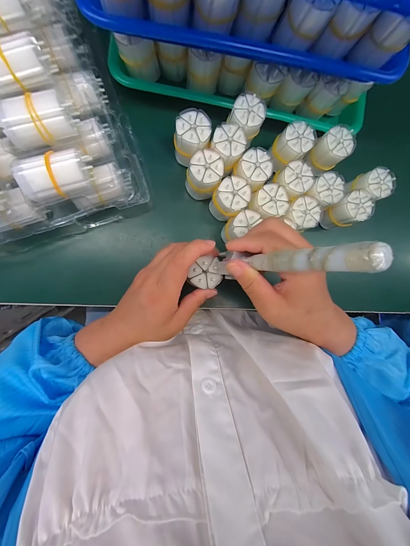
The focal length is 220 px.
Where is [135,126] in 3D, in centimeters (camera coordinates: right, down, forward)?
(-8.9, -18.8, 28.7)

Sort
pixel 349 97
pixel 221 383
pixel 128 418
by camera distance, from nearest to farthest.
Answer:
pixel 128 418
pixel 221 383
pixel 349 97

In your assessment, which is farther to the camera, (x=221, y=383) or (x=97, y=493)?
(x=221, y=383)

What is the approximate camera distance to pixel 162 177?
29.3cm

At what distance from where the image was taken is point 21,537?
12.4 cm

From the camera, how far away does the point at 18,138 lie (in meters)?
0.208

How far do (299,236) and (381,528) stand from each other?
0.185 metres

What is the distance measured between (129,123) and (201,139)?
0.361 ft

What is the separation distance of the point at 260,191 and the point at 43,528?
303 mm

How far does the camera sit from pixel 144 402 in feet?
0.554

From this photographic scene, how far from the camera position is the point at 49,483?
5.31 inches

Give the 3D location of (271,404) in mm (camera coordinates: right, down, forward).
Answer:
(53, 105, 179)

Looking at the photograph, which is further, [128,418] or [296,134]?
[296,134]

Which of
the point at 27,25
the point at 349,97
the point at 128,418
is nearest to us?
the point at 128,418

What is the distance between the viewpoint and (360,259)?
122 mm

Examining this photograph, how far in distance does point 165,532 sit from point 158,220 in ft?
0.905

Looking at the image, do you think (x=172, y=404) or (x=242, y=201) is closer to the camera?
(x=172, y=404)

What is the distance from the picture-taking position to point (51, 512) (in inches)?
4.89

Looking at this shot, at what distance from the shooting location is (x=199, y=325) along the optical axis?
0.293 m

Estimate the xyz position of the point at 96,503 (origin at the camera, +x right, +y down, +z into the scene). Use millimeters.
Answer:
(-61, 130, 126)

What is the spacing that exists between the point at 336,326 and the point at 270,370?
0.087 meters

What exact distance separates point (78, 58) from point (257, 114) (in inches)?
8.45

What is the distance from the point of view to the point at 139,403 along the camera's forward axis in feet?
0.548
